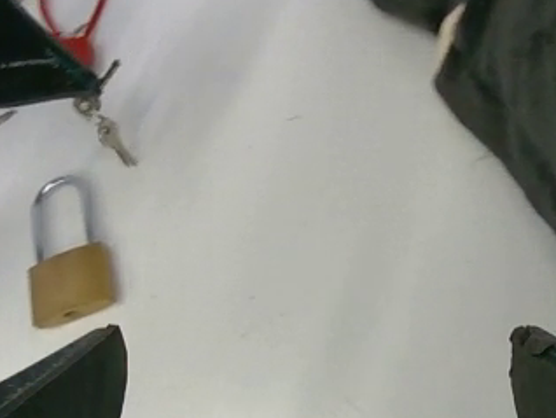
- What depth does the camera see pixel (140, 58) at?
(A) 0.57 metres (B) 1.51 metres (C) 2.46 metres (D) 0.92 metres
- (A)
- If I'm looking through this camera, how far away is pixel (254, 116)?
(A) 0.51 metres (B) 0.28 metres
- (A)
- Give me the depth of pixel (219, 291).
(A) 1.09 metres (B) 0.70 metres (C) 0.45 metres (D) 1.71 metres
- (C)
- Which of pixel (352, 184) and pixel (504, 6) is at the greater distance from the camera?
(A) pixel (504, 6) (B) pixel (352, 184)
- (B)
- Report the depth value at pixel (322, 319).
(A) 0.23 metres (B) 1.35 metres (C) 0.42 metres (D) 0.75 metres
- (C)
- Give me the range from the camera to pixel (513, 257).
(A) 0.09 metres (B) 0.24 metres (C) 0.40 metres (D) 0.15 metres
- (C)
